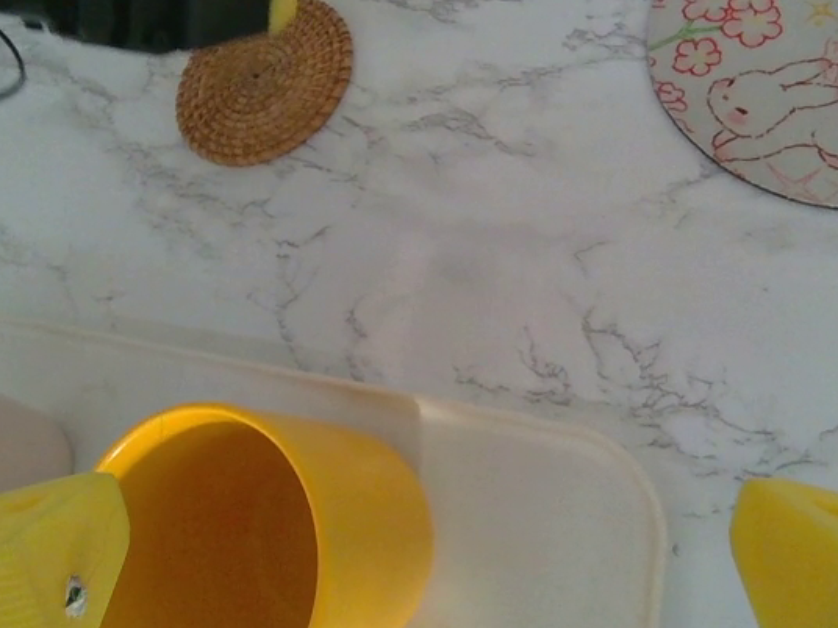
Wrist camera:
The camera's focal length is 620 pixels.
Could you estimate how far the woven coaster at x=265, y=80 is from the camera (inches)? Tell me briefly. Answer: I'd estimate 13.0 inches.
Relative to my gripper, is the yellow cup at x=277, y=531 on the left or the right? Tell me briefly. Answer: Left, that's it.
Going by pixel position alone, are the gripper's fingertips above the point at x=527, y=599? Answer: Yes.
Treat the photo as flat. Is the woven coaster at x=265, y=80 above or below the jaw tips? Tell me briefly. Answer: In the photo, the woven coaster at x=265, y=80 is above the jaw tips.
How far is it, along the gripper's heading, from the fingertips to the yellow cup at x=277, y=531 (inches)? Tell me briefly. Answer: 4.1 inches or so.
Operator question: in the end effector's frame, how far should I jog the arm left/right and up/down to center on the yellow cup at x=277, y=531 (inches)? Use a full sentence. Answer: It's 2.3 inches to the left and 4.8 inches down in the gripper's frame.
